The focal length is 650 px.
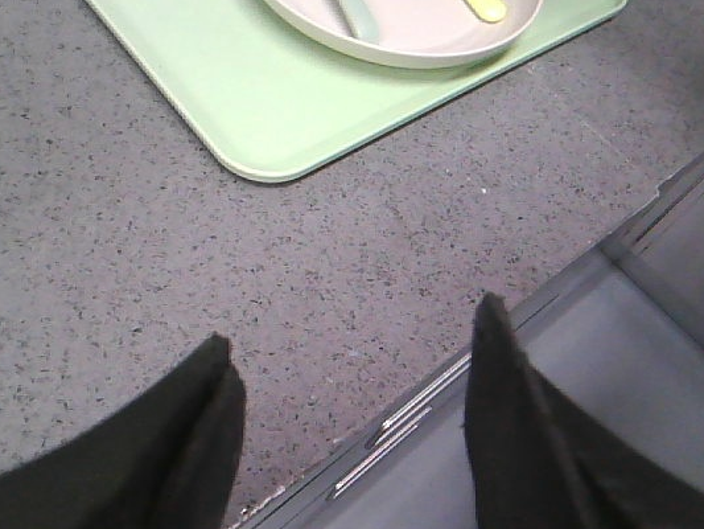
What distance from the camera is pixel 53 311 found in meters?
0.306

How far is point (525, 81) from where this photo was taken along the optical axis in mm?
451

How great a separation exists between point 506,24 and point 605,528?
44.7cm

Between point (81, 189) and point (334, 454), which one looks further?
point (81, 189)

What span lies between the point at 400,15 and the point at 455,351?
0.255 m

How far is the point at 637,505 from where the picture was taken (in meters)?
0.070

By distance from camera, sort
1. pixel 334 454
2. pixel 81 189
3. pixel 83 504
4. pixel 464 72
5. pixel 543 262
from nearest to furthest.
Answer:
pixel 83 504, pixel 334 454, pixel 81 189, pixel 543 262, pixel 464 72

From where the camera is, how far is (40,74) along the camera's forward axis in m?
0.375

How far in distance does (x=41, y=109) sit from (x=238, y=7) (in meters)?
0.145

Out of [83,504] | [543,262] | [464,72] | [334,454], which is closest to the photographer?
[83,504]

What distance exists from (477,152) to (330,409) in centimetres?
19.3

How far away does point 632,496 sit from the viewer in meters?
0.072

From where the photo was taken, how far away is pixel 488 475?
4.35 inches

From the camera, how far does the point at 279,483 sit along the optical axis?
0.285 m

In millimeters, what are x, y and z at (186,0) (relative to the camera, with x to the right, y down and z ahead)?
(-108, -173, 425)

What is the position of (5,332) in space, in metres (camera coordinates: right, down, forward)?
(-0.154, 0.030, 0.297)

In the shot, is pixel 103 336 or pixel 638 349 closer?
pixel 103 336

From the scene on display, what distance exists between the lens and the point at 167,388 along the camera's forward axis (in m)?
0.098

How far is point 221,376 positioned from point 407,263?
0.826 feet

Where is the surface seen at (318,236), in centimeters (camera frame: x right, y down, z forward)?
(-1.8, -1.6, 35.4)

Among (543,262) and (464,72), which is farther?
(464,72)

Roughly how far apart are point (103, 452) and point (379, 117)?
34.7cm

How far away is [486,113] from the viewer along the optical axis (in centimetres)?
42.7
